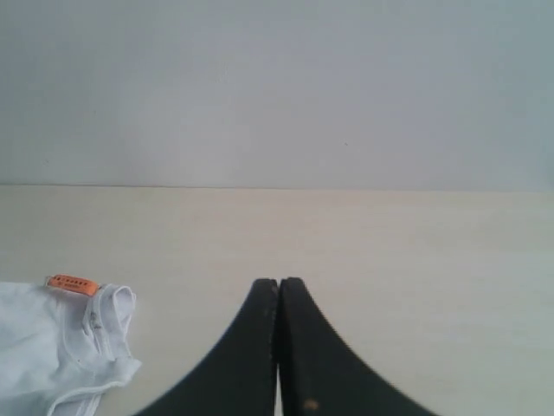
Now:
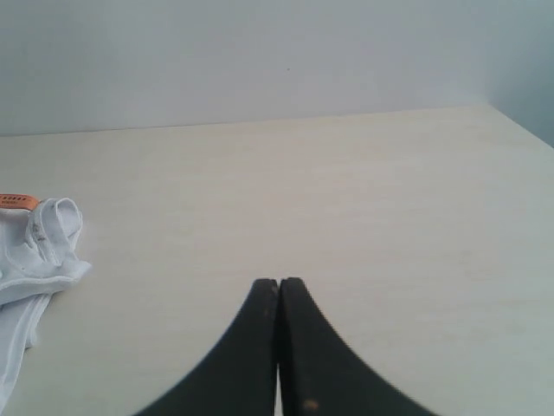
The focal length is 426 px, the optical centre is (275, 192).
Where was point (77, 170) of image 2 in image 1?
[133, 233]
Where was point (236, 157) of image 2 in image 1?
[287, 233]
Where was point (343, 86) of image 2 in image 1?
[400, 164]
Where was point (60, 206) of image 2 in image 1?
[117, 294]
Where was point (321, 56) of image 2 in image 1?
[381, 136]
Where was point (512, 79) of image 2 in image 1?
out of view
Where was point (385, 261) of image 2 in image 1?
[436, 393]
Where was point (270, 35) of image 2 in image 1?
[331, 114]
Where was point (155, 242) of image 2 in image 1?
[202, 334]
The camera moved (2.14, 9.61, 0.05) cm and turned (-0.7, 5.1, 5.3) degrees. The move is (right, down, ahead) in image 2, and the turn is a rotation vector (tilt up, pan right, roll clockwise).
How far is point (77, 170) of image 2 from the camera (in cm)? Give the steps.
Same point in image 1: (133, 233)
Lens distortion: small
Corrected for the turn = (133, 233) rotated by (0.7, -5.1, -5.3) degrees = (94, 244)
Shift in y = 244 - 170 = 74 px
Pixels from centre = 244 - 192 = 52 px
Depth = (focal length * move down - pixels from centre * move ahead) / shift = (426 * 9.61 - 52 * 0.05) / 74 = (4093.86 - 2.6) / 74 = 4091.26 / 74 = 55.3 cm
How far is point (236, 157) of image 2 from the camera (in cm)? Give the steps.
Same point in image 1: (287, 233)
Lens distortion: small
Corrected for the turn = (287, 233) rotated by (0.7, -5.1, -5.3) degrees = (253, 228)
Shift in y = 228 - 157 = 71 px
Pixels from centre = 228 - 192 = 36 px
Depth = (focal length * move down - pixels from centre * move ahead) / shift = (426 * 9.61 - 36 * 0.05) / 71 = (4093.86 - 1.8) / 71 = 4092.06 / 71 = 57.6 cm
